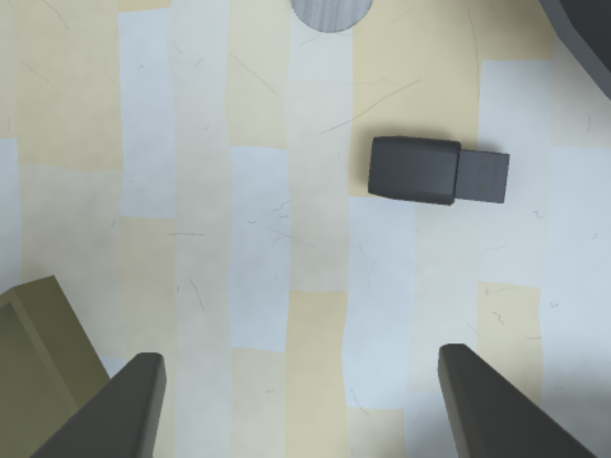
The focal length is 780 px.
Input: From where the camera is, is the point at (31, 199) the more distant one compared to the USB stick located at (435, 171)? Write 1 for yes and 0 for no.
Output: 1
Input: Please compute the straight-line distance between the point at (31, 199) and the USB stick located at (435, 171). Measure in centimetres. Tell me briefly.
Output: About 12.1 cm.
Input: What is the depth value of the point at (600, 354)? Measure in centimetres. Tell me briefly.
Output: Somewhere near 19.3 cm.
Input: Please report the distance between the lens and the point at (395, 430). Measure in centimetres. Tell me briefly.
Output: Looks like 20.9 cm.
Input: Tell me the distance between the point at (116, 228) and the point at (110, 164). Measure in centimetres. Tell me briefly.
Output: Roughly 1.8 cm.
